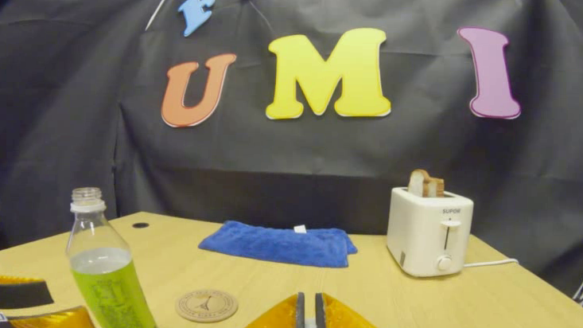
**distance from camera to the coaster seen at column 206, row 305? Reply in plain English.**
Around 12 in.

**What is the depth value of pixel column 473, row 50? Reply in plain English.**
That's 19 in.

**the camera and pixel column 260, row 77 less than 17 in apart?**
No

